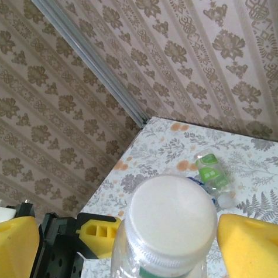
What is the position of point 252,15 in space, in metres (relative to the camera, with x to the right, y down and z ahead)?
(0.192, -0.208, 0.395)

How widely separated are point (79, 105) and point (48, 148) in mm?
192

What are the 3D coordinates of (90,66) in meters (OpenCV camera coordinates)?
(-0.178, -0.266, 0.826)

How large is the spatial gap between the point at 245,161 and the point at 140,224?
60.4cm

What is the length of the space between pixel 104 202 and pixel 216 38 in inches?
24.35

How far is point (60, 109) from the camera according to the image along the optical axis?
79.5cm

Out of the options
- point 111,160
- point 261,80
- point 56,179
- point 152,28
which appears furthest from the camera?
point 111,160

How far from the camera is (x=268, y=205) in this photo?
1.726ft

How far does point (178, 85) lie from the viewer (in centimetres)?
68.2

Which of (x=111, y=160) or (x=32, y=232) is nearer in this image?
(x=32, y=232)

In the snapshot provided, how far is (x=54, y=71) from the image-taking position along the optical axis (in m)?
0.756

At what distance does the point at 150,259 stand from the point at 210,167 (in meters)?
0.547

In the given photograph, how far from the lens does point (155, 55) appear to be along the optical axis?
2.070ft

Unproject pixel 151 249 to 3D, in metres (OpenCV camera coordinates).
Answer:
(0.004, 0.039, 0.081)

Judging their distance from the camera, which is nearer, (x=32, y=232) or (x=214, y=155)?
(x=32, y=232)

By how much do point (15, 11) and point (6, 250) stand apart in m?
0.784

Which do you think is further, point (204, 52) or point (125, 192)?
point (125, 192)

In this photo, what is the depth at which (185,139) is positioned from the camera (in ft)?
2.579

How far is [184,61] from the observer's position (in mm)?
583

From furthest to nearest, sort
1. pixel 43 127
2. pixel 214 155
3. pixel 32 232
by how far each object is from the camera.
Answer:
pixel 43 127 → pixel 214 155 → pixel 32 232

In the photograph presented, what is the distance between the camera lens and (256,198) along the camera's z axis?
21.55 inches

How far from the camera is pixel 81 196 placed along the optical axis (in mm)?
916

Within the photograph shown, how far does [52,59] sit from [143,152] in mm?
456
